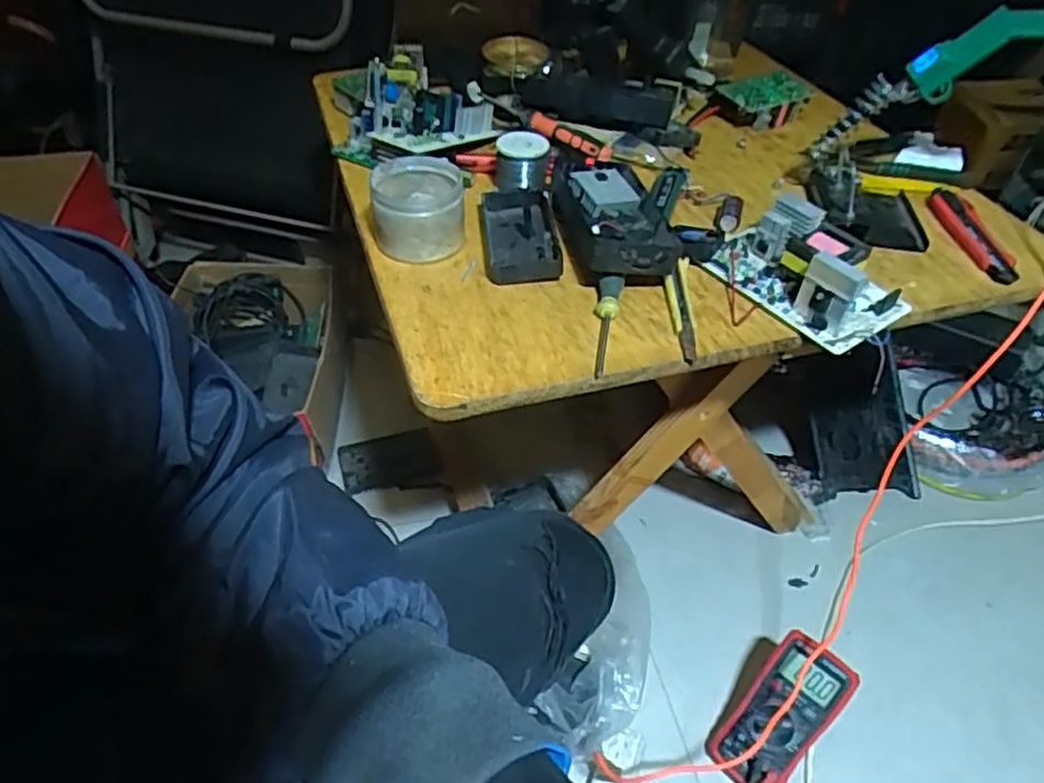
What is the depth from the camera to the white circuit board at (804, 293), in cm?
63.7
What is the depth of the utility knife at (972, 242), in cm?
72.2
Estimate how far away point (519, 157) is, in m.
0.700
